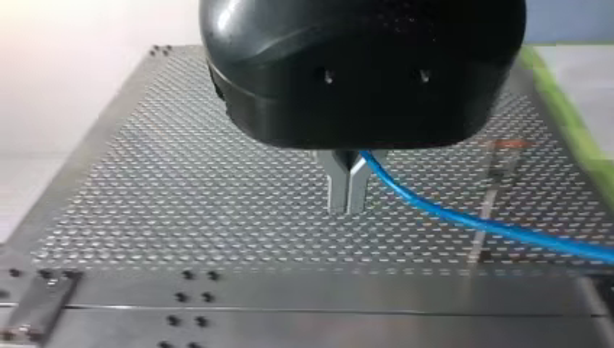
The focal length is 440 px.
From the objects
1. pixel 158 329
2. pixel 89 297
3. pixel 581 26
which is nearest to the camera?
pixel 158 329

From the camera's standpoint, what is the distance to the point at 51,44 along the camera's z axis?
1.420 metres

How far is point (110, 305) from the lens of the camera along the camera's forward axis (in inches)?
19.19

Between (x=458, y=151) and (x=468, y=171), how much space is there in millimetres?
50

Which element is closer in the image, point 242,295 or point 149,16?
point 242,295

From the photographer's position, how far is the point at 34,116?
64.07 inches

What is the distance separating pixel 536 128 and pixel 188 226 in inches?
22.18

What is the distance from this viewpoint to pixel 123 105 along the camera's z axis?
0.830m

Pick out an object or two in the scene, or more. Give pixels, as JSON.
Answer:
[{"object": "blue cable", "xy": [464, 218]}]

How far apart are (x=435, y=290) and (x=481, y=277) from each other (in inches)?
2.25

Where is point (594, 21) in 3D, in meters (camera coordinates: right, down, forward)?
(0.655, -0.386, 1.019)

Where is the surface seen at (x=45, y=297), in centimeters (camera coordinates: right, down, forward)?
(-29.9, 12.4, 49.5)

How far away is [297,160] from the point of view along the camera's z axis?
0.678 metres

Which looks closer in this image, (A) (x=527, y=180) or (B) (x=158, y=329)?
(B) (x=158, y=329)

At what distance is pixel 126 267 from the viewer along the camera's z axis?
1.734ft

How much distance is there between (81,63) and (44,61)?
13.7cm

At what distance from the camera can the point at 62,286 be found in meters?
0.507

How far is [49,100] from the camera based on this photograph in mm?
1568
